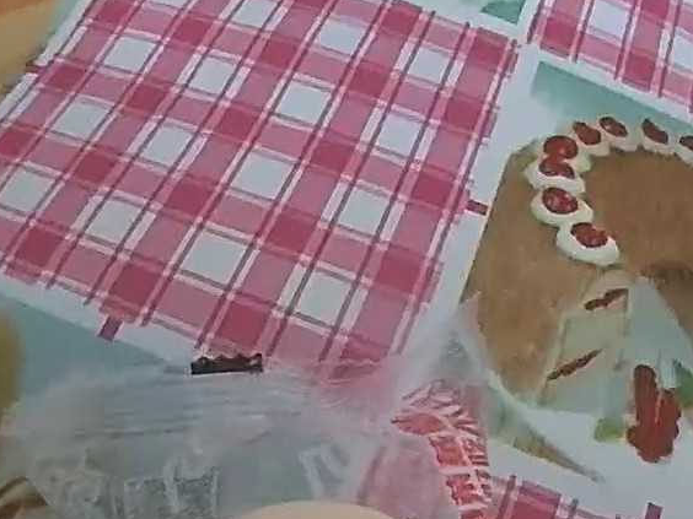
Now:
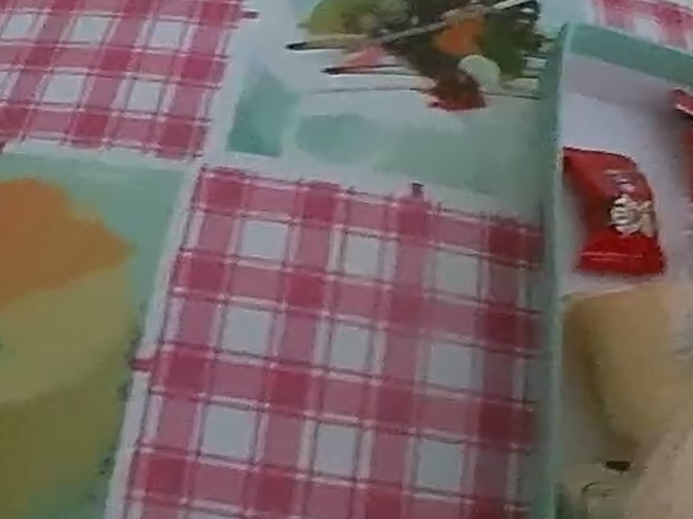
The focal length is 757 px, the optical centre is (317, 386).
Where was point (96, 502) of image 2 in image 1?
out of view
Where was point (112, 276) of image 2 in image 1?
out of view
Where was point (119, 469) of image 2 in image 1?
out of view
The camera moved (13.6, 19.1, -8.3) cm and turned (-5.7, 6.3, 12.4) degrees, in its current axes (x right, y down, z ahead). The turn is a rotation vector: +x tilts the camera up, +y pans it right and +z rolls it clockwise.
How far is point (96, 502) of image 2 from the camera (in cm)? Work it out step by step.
In image 1: out of view, so can't triangulate
Depth ≈ 17.4 cm
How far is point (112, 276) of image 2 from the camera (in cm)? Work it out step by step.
In image 1: out of view, so can't triangulate
Depth ≈ 19.2 cm
